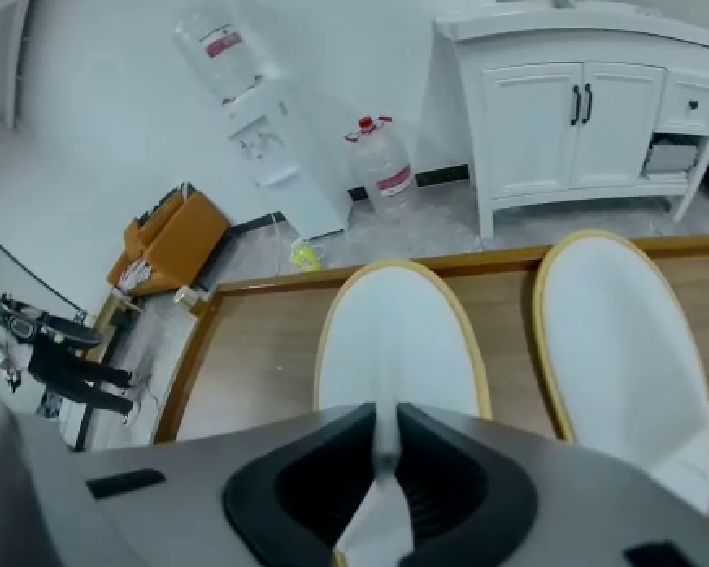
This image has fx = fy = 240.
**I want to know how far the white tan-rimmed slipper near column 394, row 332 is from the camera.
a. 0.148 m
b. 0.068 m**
a. 0.148 m

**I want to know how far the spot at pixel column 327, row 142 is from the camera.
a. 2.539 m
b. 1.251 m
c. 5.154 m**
b. 1.251 m

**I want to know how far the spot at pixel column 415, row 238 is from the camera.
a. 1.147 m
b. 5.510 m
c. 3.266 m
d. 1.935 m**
a. 1.147 m

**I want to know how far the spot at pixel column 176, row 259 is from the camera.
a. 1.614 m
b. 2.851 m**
a. 1.614 m

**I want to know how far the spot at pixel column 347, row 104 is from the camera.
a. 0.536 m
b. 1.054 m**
b. 1.054 m

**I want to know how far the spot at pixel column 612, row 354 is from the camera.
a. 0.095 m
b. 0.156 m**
a. 0.095 m

